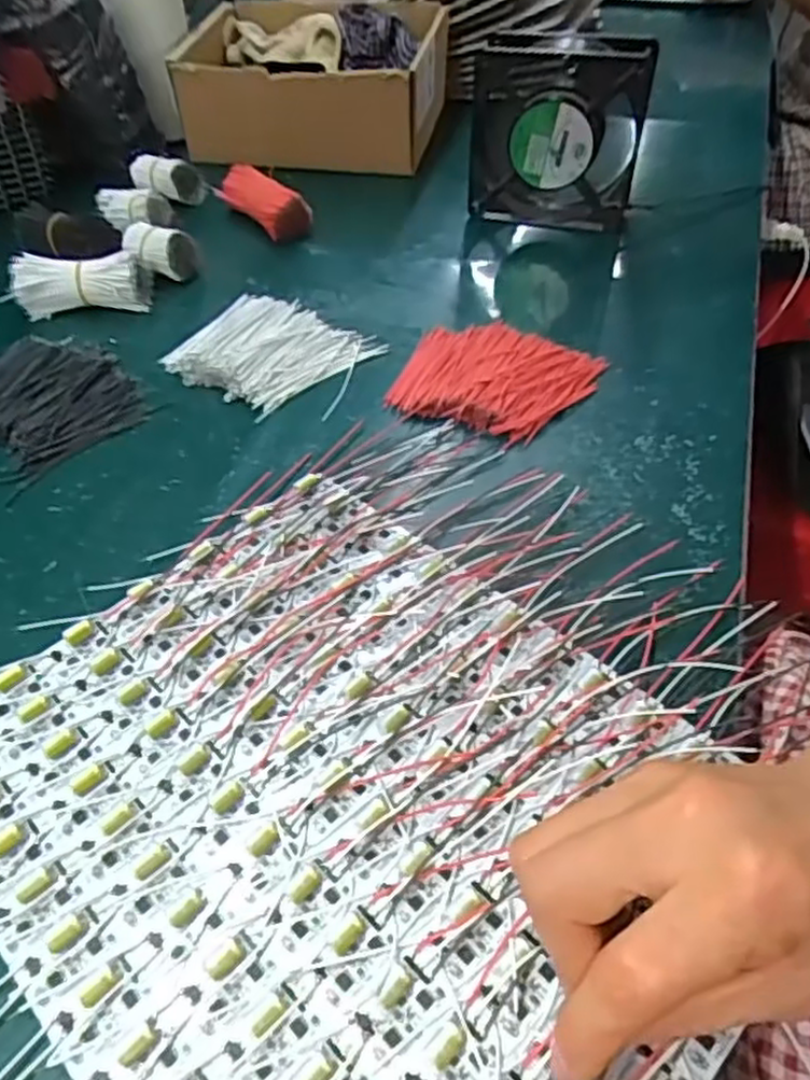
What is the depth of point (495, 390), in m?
0.456
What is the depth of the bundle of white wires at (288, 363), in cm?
49.5
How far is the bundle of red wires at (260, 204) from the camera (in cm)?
60.7
